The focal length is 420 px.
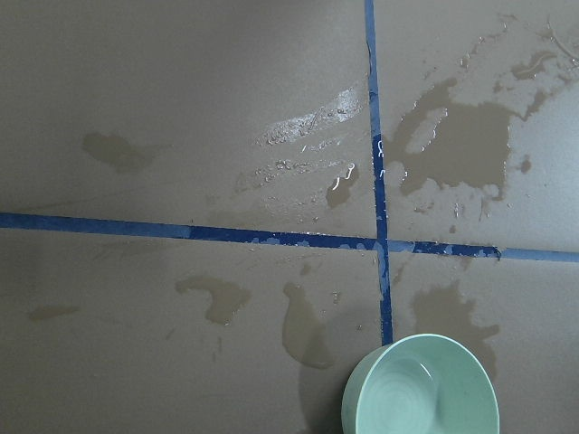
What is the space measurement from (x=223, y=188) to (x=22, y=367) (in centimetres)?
17.3

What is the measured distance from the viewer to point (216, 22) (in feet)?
1.143

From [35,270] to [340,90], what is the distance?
0.906ft

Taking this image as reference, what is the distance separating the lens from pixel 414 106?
1.312 feet

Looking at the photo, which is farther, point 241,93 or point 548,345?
point 548,345

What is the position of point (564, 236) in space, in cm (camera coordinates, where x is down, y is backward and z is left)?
(1.7, -43.0, -28.2)

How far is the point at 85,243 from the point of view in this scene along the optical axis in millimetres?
281

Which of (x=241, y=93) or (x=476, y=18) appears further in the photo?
(x=476, y=18)

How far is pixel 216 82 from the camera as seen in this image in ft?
1.106

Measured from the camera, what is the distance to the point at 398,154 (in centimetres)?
38.2

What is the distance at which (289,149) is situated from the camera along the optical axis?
1.136ft

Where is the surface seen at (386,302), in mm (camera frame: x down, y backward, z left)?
(69, -347, -80)

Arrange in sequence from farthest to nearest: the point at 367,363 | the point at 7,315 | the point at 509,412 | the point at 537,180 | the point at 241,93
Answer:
the point at 537,180
the point at 509,412
the point at 241,93
the point at 367,363
the point at 7,315

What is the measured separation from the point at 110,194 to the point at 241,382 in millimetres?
160

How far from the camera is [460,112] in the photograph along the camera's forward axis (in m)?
0.417

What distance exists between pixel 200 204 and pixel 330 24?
21.1cm

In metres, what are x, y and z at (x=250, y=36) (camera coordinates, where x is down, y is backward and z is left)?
(-0.155, -0.356, 0.034)

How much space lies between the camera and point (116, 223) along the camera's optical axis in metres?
0.290

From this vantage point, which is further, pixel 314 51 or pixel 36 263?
pixel 314 51

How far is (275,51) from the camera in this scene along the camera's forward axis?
36.1 centimetres

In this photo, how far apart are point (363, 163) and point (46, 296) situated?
26.0cm

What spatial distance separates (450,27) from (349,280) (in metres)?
0.293

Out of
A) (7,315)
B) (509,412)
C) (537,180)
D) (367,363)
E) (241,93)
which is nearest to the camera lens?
(7,315)
